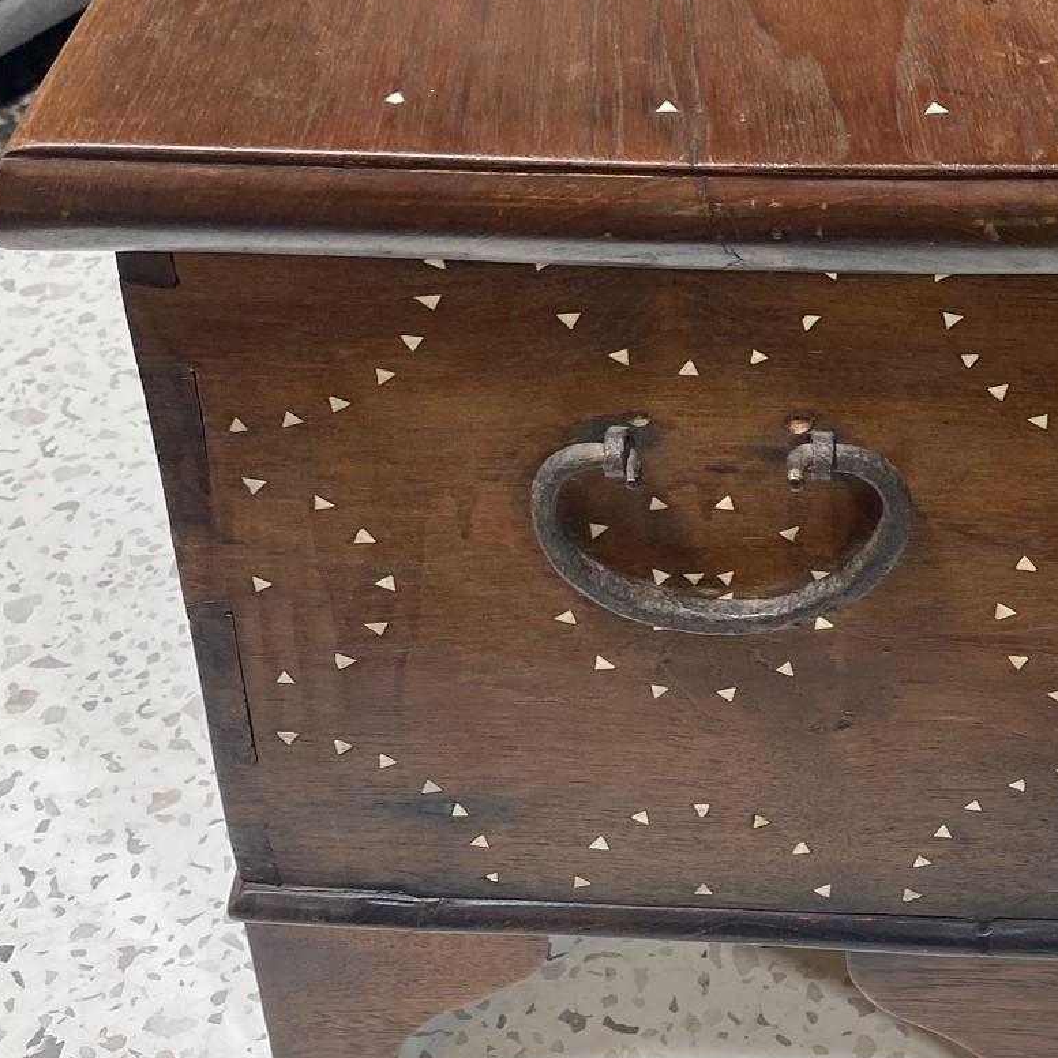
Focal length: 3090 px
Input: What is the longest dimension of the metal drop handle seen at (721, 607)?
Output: I'd put the metal drop handle seen at (721, 607) at 11.2 centimetres.
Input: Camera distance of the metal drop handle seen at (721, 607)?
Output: Roughly 94.8 centimetres.
